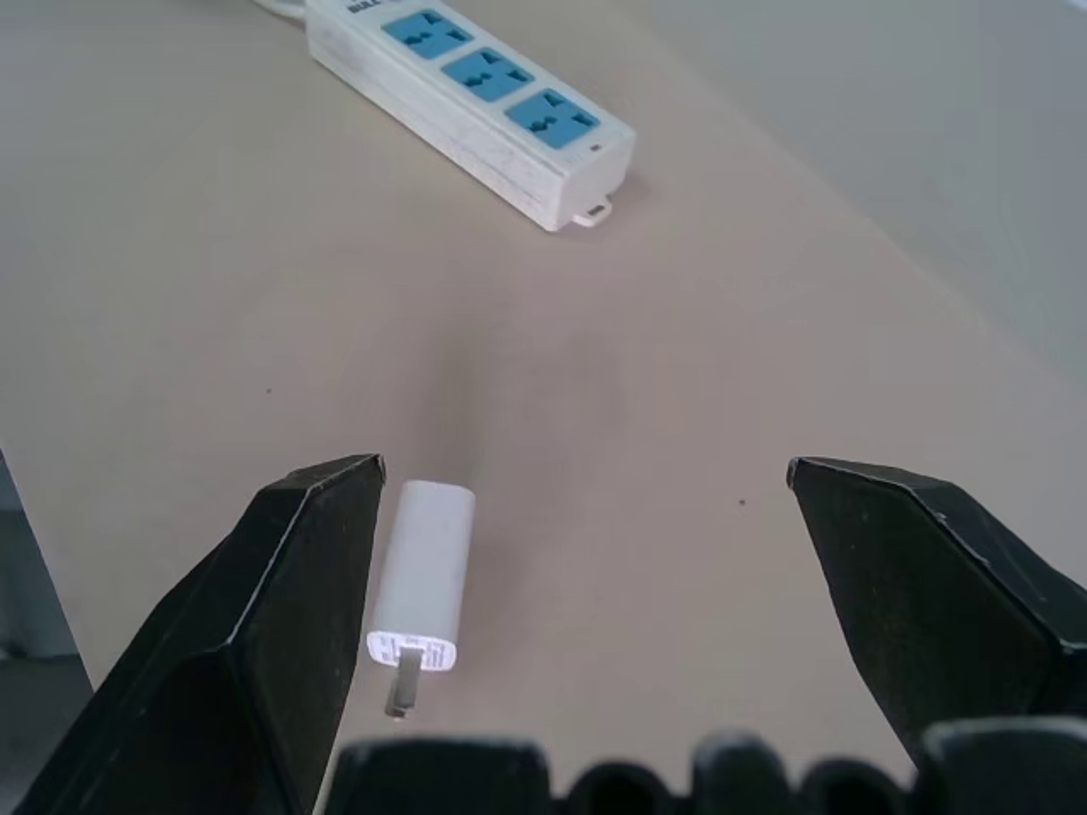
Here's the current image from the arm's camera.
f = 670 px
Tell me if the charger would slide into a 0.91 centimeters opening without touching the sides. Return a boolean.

False

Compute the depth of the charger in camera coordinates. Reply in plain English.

Measured from the camera, the charger is 17.8 centimeters away.

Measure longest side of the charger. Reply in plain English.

The actual length of the charger is close to 6.2 centimeters.

